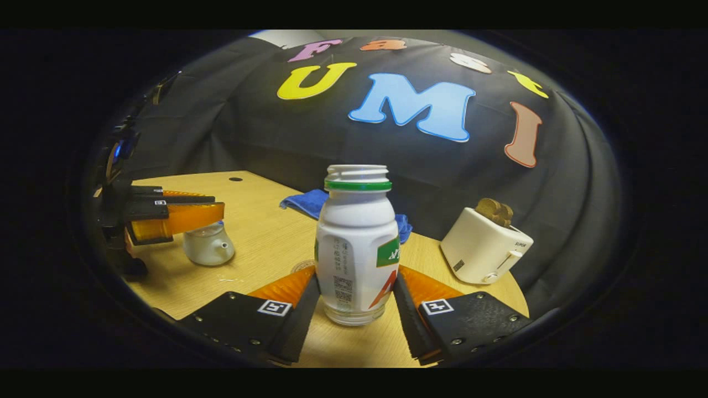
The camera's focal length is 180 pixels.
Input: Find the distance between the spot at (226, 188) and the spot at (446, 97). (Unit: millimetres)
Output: Around 694 millimetres, point to point.
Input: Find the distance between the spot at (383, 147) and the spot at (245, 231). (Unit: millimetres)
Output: Around 423 millimetres, point to point.
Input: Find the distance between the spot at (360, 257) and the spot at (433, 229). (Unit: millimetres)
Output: Around 450 millimetres, point to point.
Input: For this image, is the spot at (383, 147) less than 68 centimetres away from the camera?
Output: Yep
